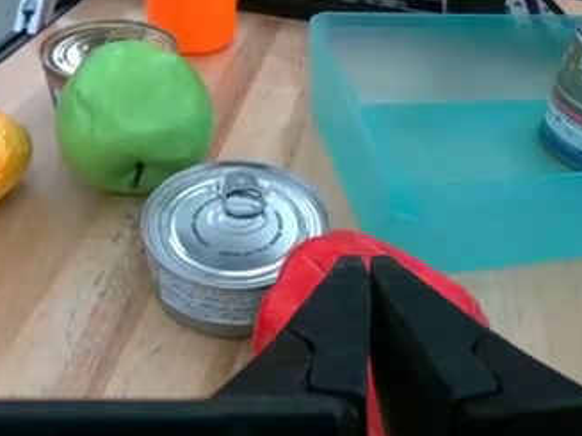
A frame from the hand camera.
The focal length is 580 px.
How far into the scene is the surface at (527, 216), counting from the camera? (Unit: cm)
27.7 cm.

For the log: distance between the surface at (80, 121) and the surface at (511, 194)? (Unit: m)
0.207 m.

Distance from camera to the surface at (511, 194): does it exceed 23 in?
No.

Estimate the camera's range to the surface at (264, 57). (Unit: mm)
458 mm.

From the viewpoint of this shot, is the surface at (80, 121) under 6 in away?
No.

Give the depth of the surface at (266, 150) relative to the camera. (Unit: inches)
14.4 in.

